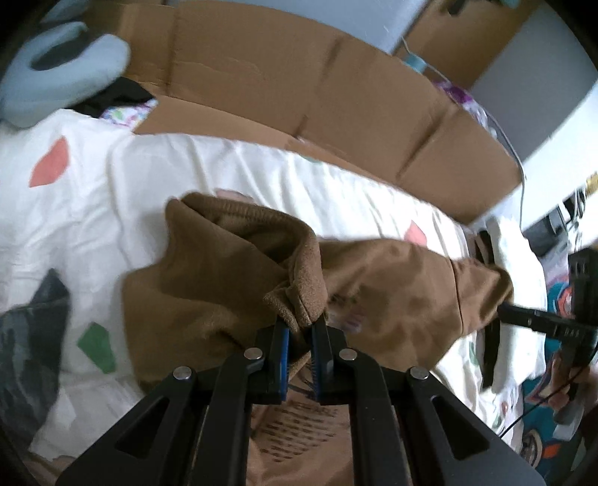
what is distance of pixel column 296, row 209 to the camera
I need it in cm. 27.3 cm
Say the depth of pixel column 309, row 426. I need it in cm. 14.9 cm
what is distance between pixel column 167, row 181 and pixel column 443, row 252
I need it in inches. 16.9 in
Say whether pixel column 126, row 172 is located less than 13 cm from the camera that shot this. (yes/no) No
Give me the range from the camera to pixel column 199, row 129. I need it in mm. 301 mm
